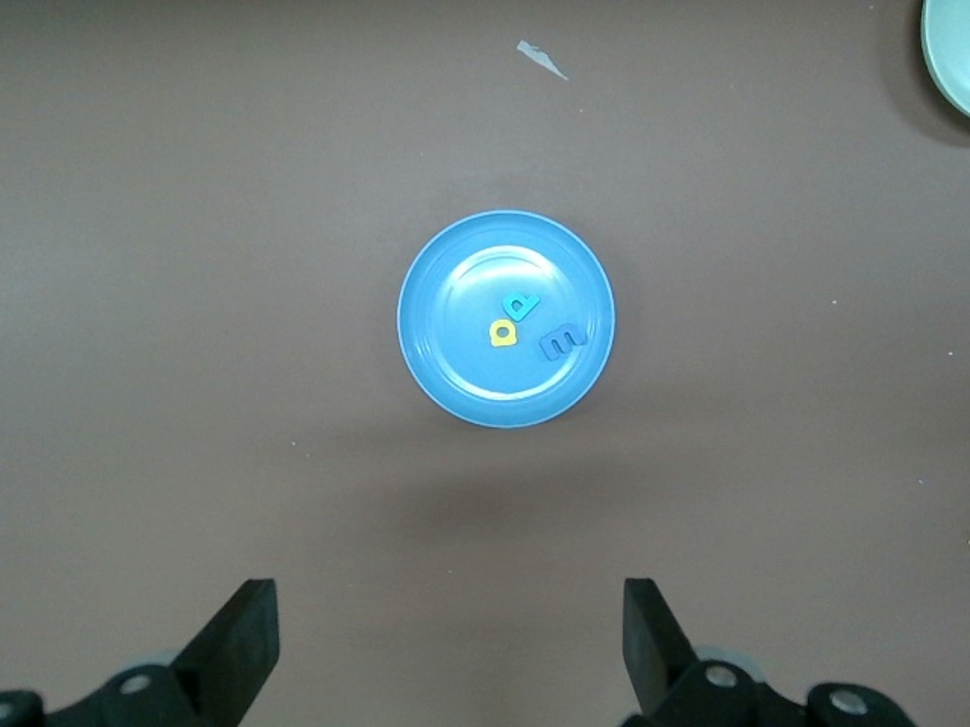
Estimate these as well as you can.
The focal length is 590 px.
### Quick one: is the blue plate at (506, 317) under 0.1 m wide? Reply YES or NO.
NO

